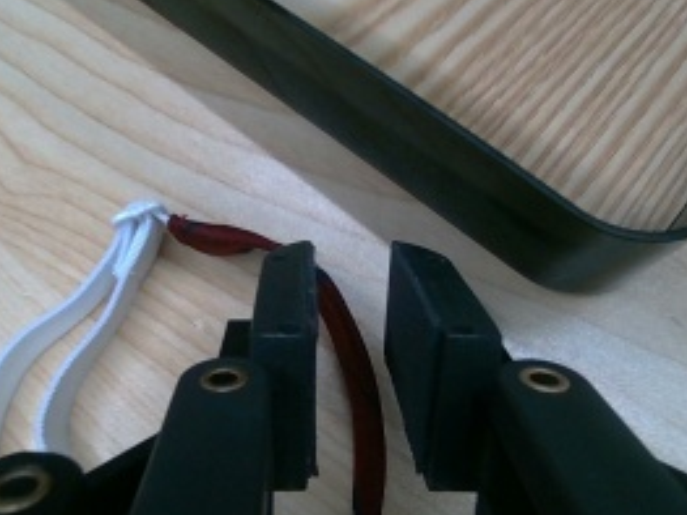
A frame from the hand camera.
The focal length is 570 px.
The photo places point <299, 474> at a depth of 0.077 m.
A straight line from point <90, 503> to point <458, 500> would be 0.074 m long.
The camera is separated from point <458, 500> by 0.109 m.
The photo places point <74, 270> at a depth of 0.126 m.
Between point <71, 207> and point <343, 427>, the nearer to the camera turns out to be point <343, 427>.
